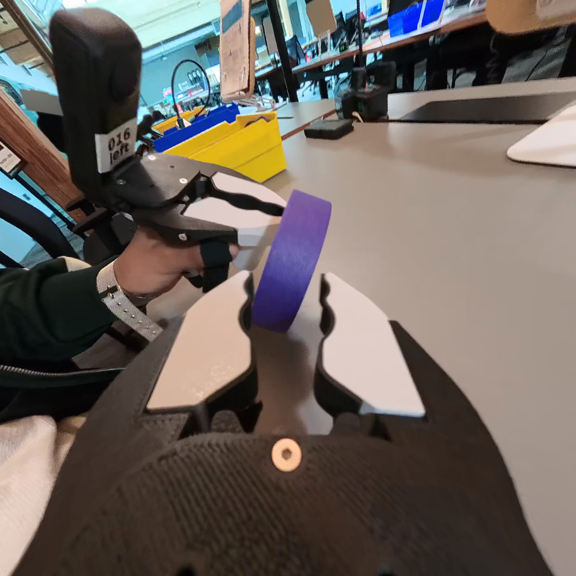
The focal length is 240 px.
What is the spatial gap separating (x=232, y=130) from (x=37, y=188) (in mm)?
1469

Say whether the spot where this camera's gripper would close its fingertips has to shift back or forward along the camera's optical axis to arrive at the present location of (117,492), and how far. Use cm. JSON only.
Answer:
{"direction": "back", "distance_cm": 10.1}

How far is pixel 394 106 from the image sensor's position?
0.59m

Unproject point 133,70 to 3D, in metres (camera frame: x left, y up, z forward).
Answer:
(0.092, 0.130, 0.144)

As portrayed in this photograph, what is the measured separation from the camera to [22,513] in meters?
0.17

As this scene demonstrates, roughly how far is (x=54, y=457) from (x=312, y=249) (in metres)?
0.28

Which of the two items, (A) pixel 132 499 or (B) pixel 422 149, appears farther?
(B) pixel 422 149

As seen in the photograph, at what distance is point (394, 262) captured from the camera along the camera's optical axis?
244mm

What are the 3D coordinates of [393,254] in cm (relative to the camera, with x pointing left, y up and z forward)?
(-11.0, 3.5, 25.1)

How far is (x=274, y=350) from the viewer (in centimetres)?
21.6

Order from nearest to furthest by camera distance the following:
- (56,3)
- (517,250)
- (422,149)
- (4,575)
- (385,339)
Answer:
1. (385,339)
2. (4,575)
3. (517,250)
4. (422,149)
5. (56,3)

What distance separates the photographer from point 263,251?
199 millimetres

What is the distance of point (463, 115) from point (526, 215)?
320 mm

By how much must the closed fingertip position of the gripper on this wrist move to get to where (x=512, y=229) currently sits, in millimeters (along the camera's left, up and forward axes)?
(-209, 48, 80)

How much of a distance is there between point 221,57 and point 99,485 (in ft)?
4.98

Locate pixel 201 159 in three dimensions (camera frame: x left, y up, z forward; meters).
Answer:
(0.150, 0.222, 0.417)

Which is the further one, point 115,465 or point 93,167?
point 93,167

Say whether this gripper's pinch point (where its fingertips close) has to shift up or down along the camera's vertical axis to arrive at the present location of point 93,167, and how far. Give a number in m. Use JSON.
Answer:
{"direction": "up", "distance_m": 0.075}

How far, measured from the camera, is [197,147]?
58.1 cm

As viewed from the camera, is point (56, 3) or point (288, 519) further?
point (56, 3)

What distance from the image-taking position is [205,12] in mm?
4638

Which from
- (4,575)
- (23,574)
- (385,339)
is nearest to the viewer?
(23,574)

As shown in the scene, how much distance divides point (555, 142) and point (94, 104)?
0.46 meters

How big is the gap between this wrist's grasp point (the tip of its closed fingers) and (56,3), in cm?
704.5

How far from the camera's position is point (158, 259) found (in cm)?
21.1

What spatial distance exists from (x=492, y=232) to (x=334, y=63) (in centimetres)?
277.8

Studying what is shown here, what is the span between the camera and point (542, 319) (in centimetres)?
16.5
